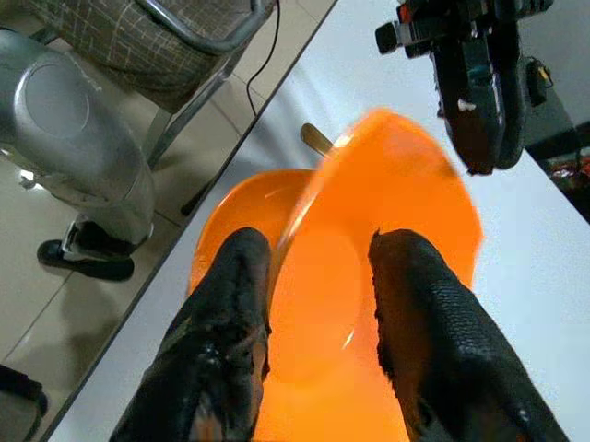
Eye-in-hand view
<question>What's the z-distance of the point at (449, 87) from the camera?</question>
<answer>~7 in</answer>
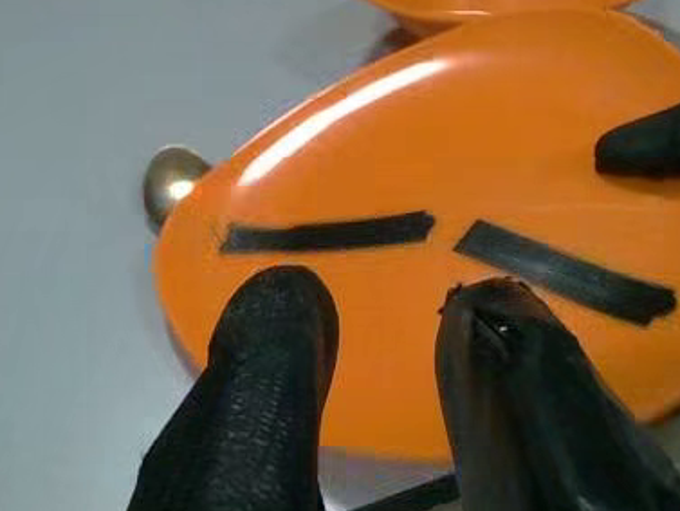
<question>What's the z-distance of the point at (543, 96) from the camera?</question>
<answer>~13 in</answer>
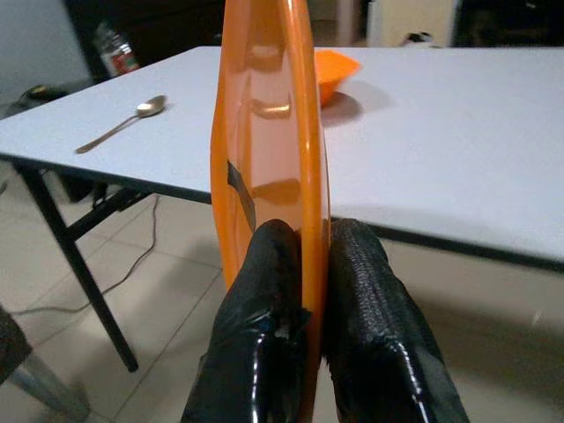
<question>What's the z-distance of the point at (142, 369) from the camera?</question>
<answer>~35 in</answer>
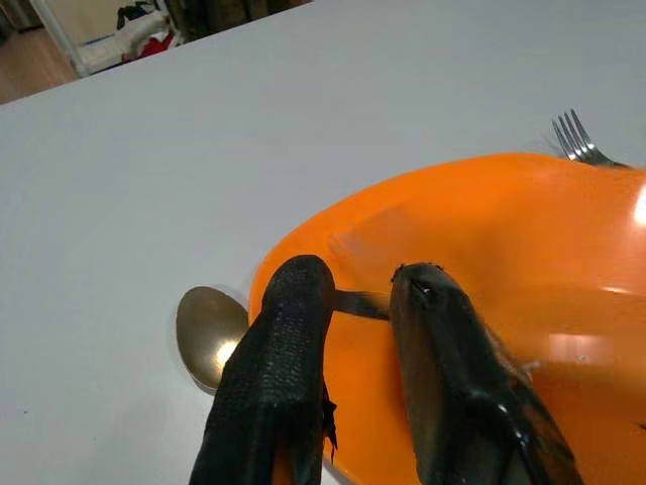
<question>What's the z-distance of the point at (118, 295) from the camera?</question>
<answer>~10 in</answer>
